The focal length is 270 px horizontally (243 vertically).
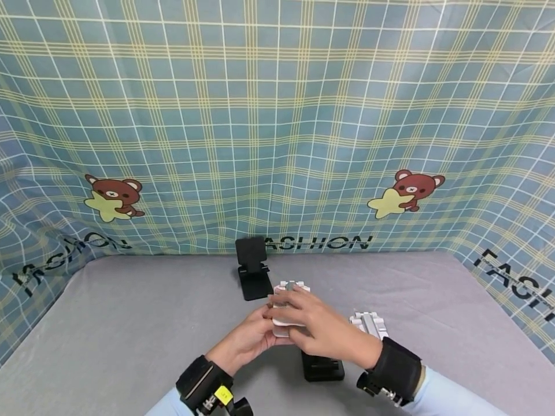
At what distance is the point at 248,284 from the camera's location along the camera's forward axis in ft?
2.184

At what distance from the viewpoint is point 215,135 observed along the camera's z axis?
1.567ft

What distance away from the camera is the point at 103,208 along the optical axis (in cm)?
57.3

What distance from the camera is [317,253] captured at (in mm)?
782

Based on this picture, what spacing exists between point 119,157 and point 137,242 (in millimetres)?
299

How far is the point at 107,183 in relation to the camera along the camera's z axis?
1.699ft

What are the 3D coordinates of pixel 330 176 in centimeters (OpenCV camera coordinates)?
(10.9, -7.1, 55.5)

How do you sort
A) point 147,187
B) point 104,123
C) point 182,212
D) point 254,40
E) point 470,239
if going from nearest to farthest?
point 254,40 < point 104,123 < point 147,187 < point 182,212 < point 470,239

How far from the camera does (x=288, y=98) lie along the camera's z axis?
45.3 centimetres

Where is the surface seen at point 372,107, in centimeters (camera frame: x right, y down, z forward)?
(16.3, -19.1, 47.0)

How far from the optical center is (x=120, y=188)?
52.6cm

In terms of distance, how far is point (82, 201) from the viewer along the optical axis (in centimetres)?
57.7

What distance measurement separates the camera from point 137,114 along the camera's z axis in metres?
0.436

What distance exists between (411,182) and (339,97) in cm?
26.1

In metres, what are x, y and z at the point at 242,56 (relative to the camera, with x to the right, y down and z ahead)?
(-0.051, -0.247, 0.399)

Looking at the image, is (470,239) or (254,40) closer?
(254,40)

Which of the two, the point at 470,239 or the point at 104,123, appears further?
the point at 470,239

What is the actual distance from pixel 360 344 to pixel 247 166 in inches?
14.99

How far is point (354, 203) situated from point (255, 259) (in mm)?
268

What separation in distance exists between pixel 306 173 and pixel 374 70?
227mm

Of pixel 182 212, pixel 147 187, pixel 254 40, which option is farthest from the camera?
pixel 182 212

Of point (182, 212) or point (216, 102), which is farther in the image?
point (182, 212)

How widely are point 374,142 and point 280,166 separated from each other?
18.9cm
